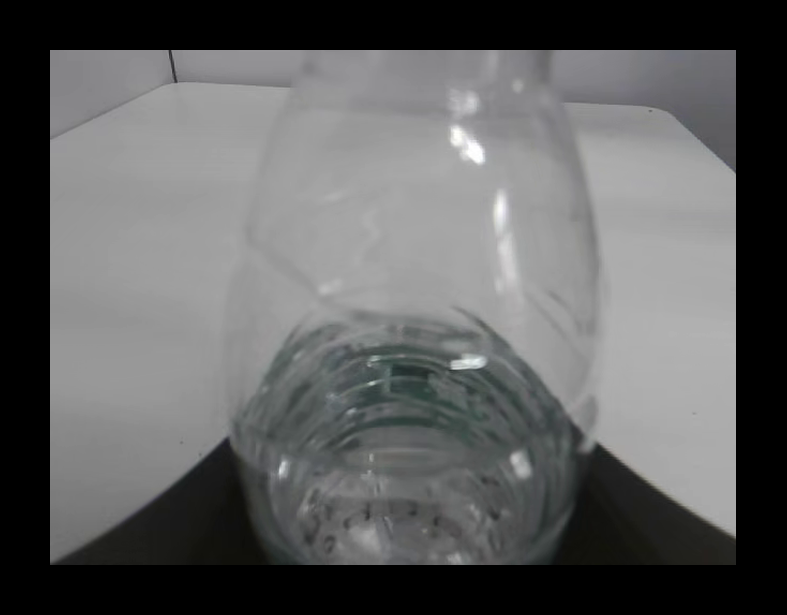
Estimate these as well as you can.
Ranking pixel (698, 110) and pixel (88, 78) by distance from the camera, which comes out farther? Pixel (698, 110).
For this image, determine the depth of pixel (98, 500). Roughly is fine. 0.19 meters.
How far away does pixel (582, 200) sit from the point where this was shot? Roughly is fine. 0.40 meters.
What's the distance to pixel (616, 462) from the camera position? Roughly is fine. 0.09 meters.
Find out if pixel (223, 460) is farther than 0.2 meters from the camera Nope.
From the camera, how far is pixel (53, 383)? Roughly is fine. 0.23 meters.
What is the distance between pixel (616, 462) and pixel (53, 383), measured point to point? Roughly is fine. 0.23 meters.
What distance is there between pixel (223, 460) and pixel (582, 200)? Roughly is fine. 0.37 meters.
